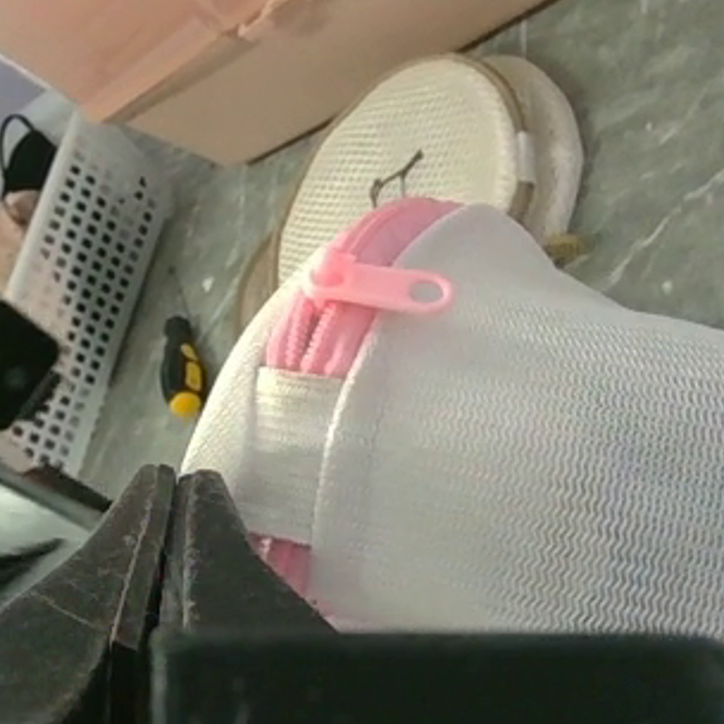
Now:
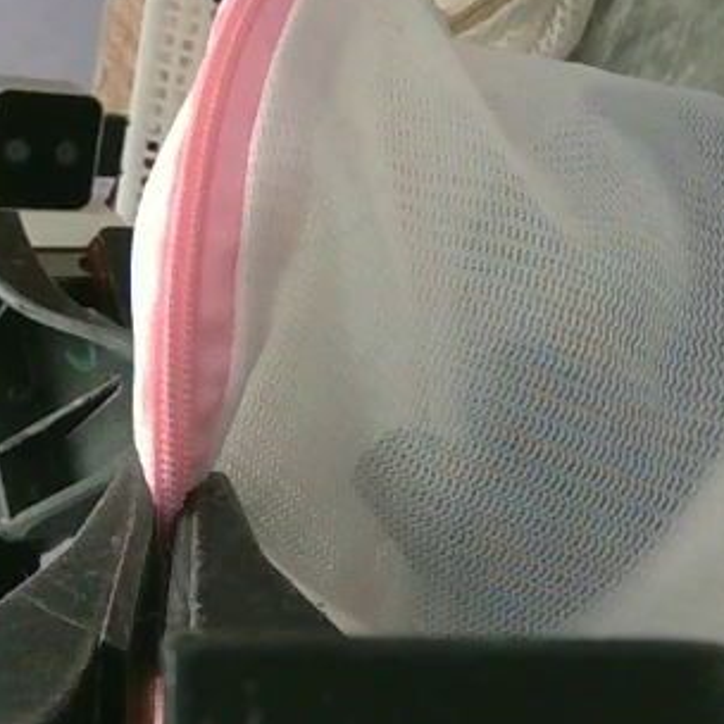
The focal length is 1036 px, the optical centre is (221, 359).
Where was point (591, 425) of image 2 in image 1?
out of view
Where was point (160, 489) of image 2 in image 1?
moved
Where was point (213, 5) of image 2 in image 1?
[66, 290]
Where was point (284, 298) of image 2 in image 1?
hidden
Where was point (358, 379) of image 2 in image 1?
hidden
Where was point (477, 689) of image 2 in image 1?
on the gripper
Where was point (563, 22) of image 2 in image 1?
hidden
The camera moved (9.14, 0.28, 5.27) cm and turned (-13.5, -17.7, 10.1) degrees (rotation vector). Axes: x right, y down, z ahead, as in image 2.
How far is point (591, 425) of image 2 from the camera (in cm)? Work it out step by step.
In image 1: out of view, so can't triangulate
Depth by eye ≈ 13.6 cm
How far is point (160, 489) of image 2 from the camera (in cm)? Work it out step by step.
In image 1: it moved, so can't triangulate
Depth by eye ≈ 12.5 cm
